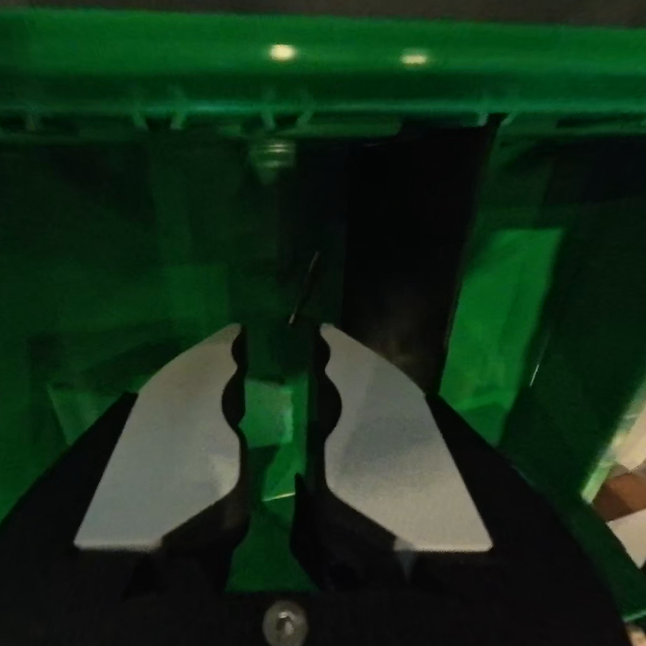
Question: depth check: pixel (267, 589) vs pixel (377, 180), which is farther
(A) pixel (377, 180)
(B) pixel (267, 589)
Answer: B

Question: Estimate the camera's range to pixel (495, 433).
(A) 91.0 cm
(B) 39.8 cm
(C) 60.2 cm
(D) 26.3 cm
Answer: D

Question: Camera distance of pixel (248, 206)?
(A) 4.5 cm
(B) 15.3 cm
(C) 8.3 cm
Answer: B

